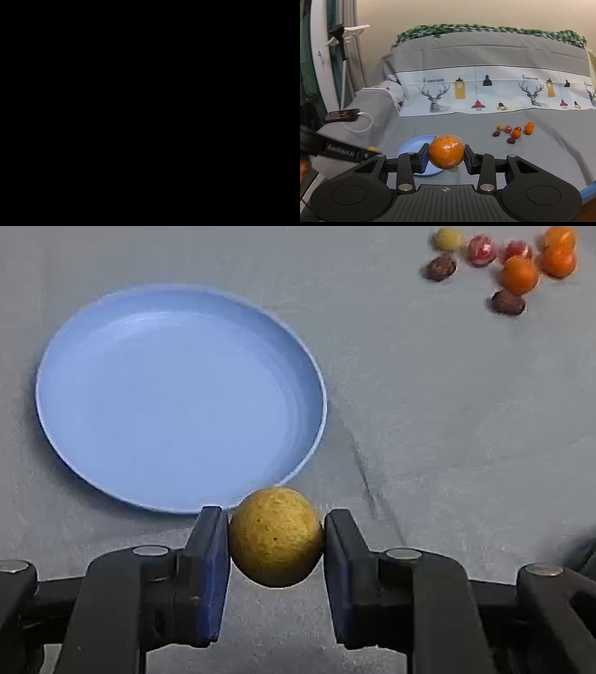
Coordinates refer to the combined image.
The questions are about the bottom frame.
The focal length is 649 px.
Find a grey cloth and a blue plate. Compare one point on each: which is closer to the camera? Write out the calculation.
Grey cloth: pixel (560, 379), depth ~ 53.6 cm
Blue plate: pixel (91, 396), depth ~ 43.7 cm
Comparison: 43.7 < 53.6
Closer: blue plate
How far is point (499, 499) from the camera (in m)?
0.441
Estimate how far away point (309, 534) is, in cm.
13.3
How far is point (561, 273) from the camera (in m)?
0.638
